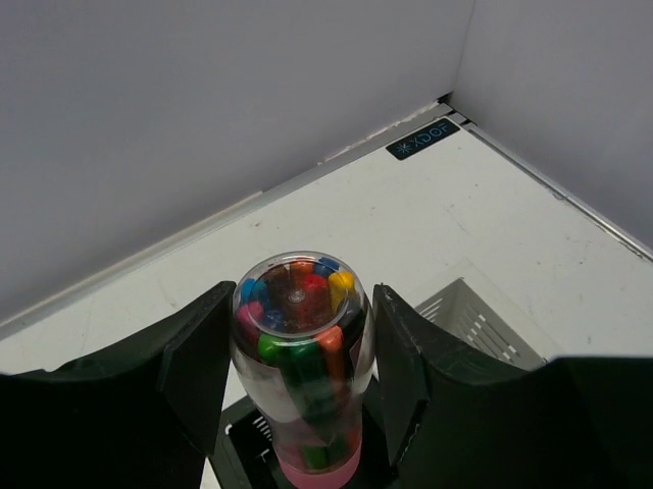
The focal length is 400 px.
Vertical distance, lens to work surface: 38 centimetres
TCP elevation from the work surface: 25 centimetres
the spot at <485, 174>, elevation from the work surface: 0 centimetres
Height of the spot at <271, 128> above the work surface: 7 centimetres
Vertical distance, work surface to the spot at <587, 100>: 8 centimetres
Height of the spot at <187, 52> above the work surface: 19 centimetres
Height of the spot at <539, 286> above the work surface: 0 centimetres
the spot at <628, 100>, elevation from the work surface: 10 centimetres
